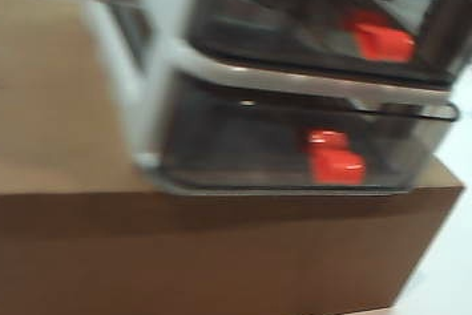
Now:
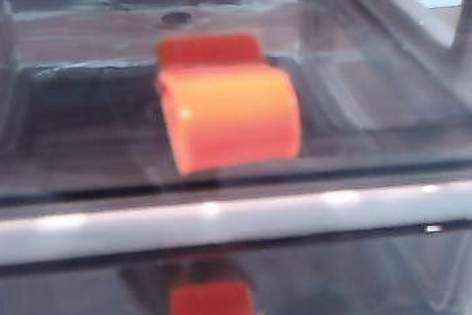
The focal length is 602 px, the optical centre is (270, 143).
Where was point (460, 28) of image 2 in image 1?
[433, 29]
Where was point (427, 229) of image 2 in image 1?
[404, 111]
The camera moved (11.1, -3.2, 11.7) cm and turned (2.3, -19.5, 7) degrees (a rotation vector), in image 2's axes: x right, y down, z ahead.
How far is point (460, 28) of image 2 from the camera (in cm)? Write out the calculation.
In image 1: (433, 29)
Lens distortion: small
With the camera's turn undone = (433, 29) rotated by (-2.3, 19.5, -7) degrees = (665, 1)
Parallax in x = 665 - 460 = 205 px
Pixels from centre = 665 - 270 = 395 px
Depth = (focal length * move right - pixels from centre * move ahead) / parallax = (602 * 11.1 - 395 * 11.7) / 205 = (6682.2 - 4621.5) / 205 = 2060.7 / 205 = 10.1 cm
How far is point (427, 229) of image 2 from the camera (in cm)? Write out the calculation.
In image 1: (404, 111)
Lens distortion: small
With the camera's turn undone = (404, 111) rotated by (-2.3, 19.5, -7) degrees = (641, 100)
Parallax in x = 641 - 427 = 214 px
Pixels from centre = 641 - 270 = 371 px
Depth = (focal length * move right - pixels from centre * move ahead) / parallax = (602 * 11.1 - 371 * 11.7) / 214 = (6682.2 - 4340.7) / 214 = 2341.5 / 214 = 10.9 cm
